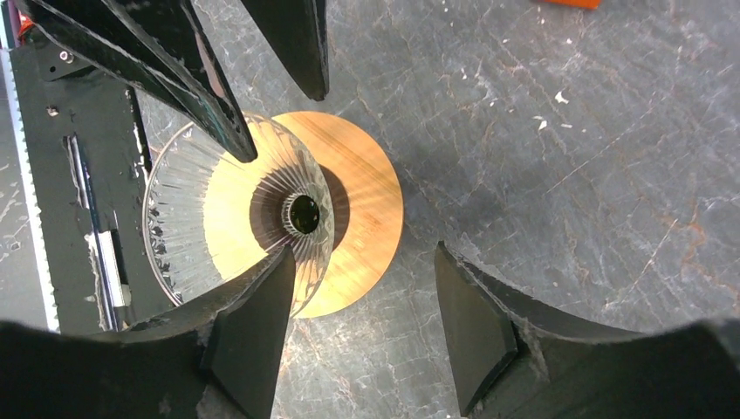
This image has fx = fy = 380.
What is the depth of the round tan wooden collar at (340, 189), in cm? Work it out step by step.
Physical span ≈ 10.7 cm
Edge pixels: (332, 115), (354, 301)
Apparent span = √((354 - 332)² + (301 - 115)²) = 187 px
Depth = focal length · physical span / apparent span = 380 · 10.7 / 187 = 21.7 cm
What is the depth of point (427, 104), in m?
0.308
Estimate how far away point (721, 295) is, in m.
0.264
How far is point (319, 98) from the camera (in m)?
0.173
